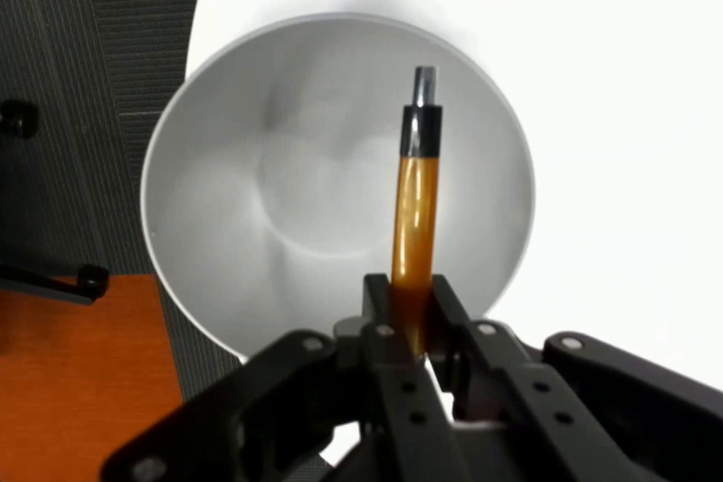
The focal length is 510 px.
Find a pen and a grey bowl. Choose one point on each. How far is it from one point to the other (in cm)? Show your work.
Pen: at (416, 201), depth ≈ 14.5 cm
Grey bowl: at (210, 208), depth ≈ 26.0 cm
Offset across the image ≈ 8.1 cm
Depth offset = 26.0 − 14.5 = 11.5 cm
Distance = √(offset across the image² + depth offset²) = √(8.1² + 11.5²) = 14.1 cm
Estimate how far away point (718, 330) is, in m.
0.314
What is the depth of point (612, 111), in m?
0.262
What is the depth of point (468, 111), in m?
0.230
